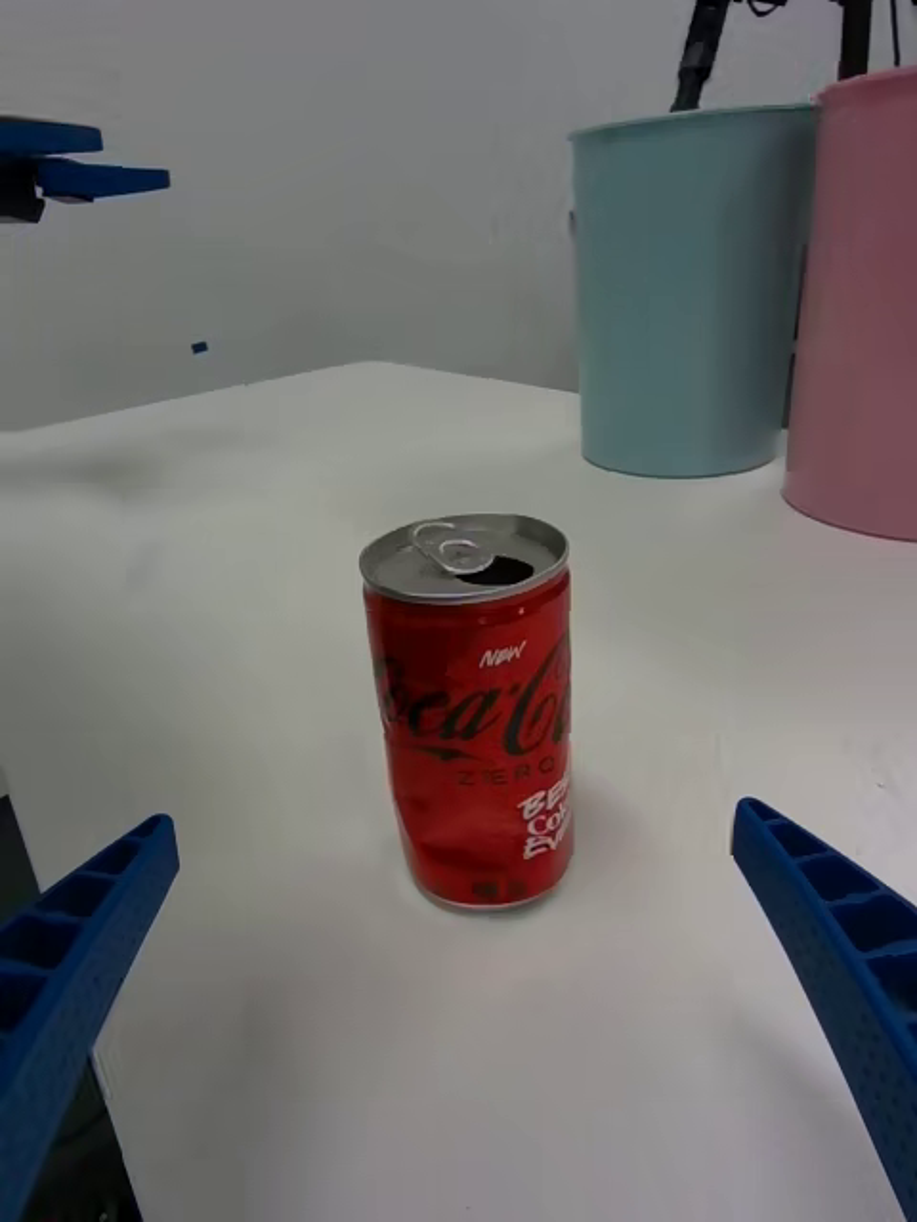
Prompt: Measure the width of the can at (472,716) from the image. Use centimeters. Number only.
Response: 4.9

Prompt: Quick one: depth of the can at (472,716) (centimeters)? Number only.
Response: 18.0

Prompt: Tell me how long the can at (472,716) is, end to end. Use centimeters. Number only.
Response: 10.9

